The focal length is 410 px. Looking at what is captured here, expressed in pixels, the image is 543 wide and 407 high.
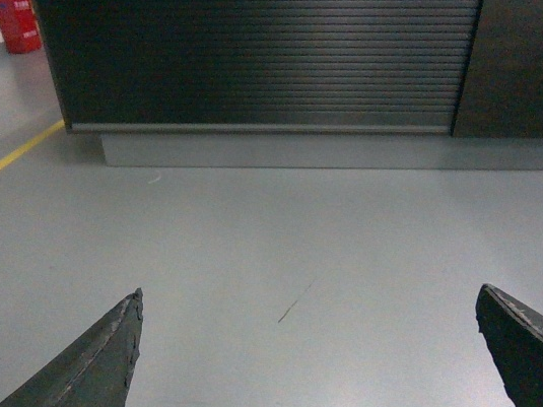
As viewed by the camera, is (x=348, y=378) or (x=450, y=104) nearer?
(x=348, y=378)

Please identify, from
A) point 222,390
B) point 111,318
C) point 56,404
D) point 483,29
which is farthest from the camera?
point 483,29

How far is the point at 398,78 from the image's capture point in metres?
1.278

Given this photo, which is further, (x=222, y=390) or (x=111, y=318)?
(x=222, y=390)

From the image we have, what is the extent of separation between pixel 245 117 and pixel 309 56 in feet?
0.918

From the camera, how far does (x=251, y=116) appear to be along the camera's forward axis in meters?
1.355

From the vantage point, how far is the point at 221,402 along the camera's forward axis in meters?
0.693

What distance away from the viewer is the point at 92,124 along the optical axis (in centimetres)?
140.1

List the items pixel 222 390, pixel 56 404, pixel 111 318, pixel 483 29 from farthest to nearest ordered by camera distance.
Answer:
pixel 483 29
pixel 222 390
pixel 111 318
pixel 56 404

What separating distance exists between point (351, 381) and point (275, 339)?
16.7cm

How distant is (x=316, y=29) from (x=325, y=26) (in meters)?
0.028

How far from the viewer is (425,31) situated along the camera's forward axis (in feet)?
3.980

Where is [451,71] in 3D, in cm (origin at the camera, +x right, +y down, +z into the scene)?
(55.1, -40.6, 126.0)

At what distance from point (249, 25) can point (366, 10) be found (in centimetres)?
34.7

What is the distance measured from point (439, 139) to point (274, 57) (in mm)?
632

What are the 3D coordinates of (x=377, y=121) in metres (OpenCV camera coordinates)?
(0.346, -0.270, 1.343)

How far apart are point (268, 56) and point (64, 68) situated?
66.5 cm

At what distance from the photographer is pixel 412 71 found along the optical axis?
4.154 feet

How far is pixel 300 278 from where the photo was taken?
0.975 meters

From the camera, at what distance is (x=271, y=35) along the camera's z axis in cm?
123.7

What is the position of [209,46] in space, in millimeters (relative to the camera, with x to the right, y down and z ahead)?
(-190, -485, 1260)

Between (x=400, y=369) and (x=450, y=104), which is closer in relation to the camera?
(x=400, y=369)

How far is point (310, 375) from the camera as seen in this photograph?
2.435 feet
